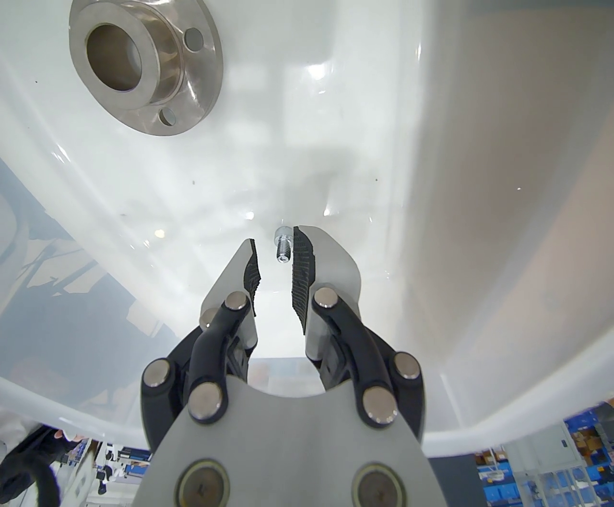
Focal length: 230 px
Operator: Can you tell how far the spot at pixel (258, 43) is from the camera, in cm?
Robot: about 8.1cm
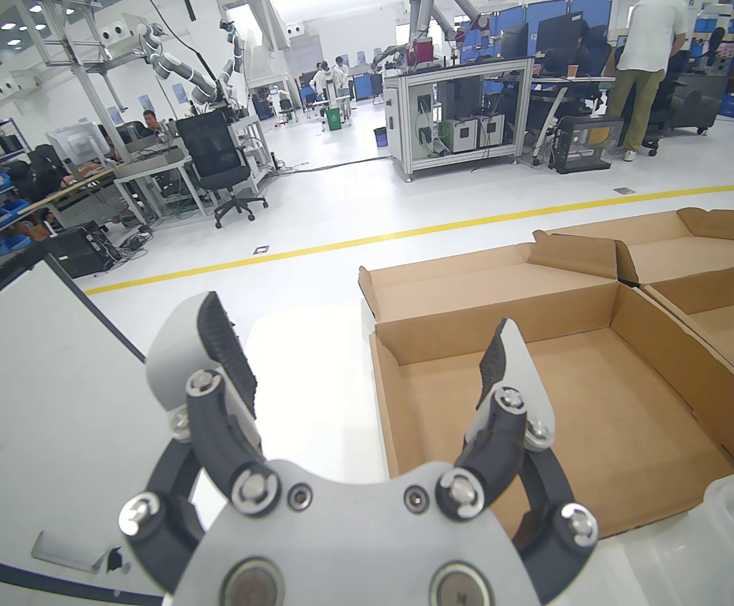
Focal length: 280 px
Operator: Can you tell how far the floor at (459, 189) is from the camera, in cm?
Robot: about 261.7cm
